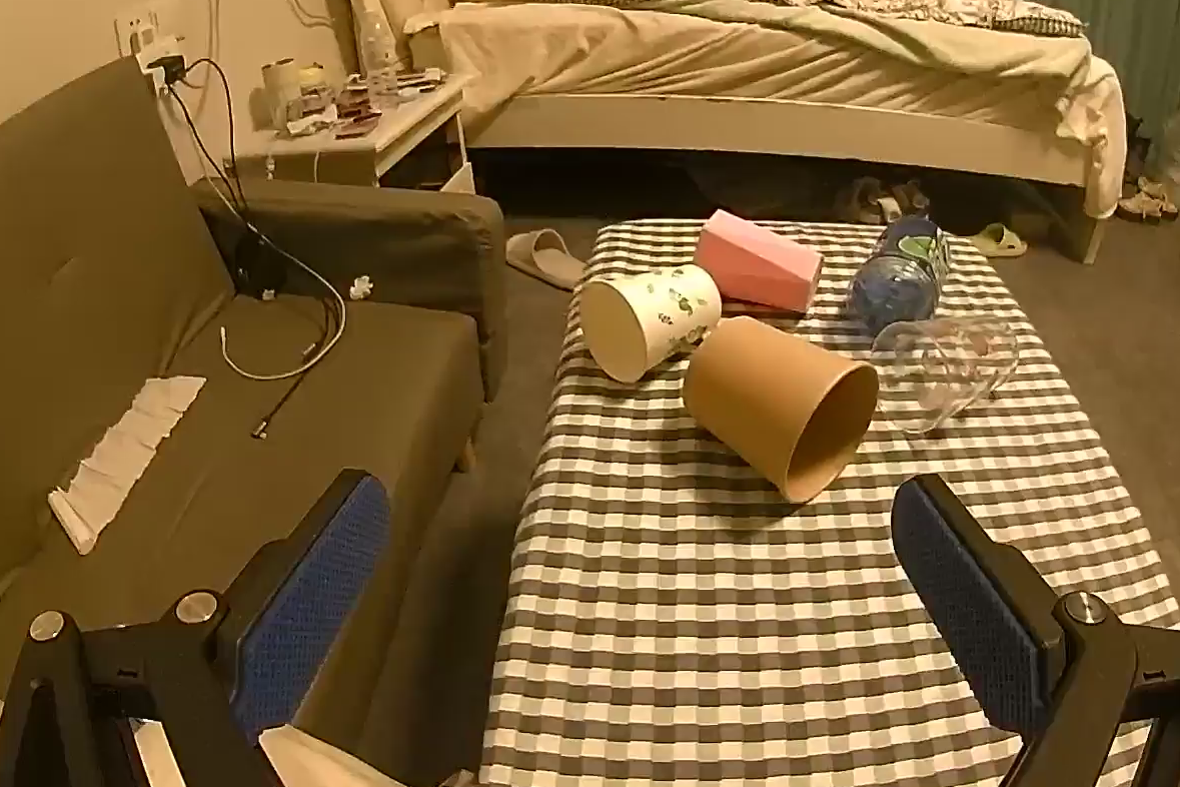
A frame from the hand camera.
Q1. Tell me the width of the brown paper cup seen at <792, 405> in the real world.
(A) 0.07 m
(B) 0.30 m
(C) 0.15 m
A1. (A)

